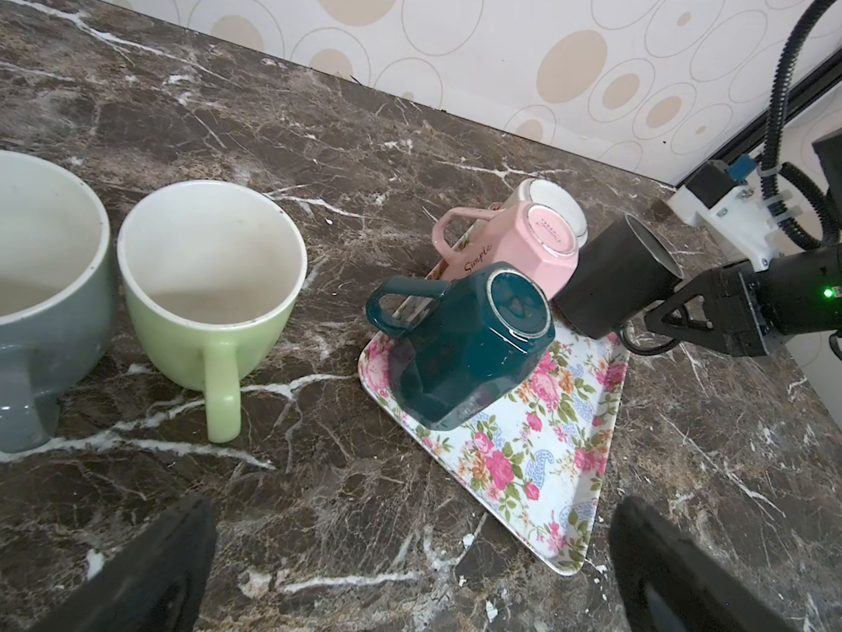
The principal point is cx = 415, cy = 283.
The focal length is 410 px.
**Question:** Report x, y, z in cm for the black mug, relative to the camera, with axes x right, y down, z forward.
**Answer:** [18.6, -0.7, 37.9]

